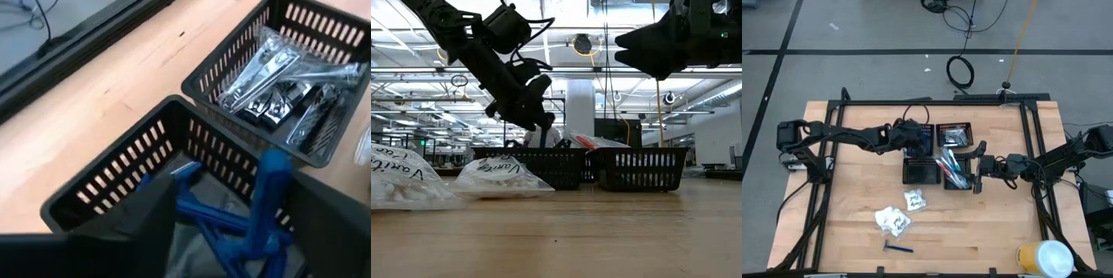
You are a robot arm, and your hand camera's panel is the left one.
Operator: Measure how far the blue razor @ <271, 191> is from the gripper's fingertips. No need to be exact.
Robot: Roughly 2 centimeters.
